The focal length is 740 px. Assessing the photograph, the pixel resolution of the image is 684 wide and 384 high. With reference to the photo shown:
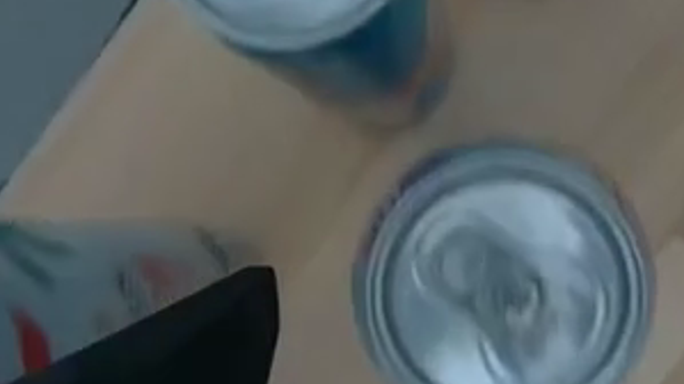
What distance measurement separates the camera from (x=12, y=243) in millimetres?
158

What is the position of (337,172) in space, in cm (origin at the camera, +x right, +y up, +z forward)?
(0.0, 0.7, 27.1)

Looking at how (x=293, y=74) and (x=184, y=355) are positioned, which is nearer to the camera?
(x=184, y=355)

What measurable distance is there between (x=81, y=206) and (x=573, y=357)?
0.664 feet

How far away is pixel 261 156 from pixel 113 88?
0.059m

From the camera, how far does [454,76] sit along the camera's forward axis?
0.264 m

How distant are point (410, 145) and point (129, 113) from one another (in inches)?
3.99

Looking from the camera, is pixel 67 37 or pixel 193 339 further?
pixel 67 37

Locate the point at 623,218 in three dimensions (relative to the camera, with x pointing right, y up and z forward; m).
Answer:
(0.055, -0.005, 0.139)

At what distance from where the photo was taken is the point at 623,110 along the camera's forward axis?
9.93 inches

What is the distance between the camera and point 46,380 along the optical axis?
0.076m

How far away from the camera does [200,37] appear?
279 millimetres

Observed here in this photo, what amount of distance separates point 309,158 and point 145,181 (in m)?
0.059

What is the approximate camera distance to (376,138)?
26.9cm

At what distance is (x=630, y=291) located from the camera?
136mm

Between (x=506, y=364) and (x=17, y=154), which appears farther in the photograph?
(x=17, y=154)

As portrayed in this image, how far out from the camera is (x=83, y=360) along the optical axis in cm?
8.0

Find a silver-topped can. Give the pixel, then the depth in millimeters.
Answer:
(502, 284), 141 millimeters
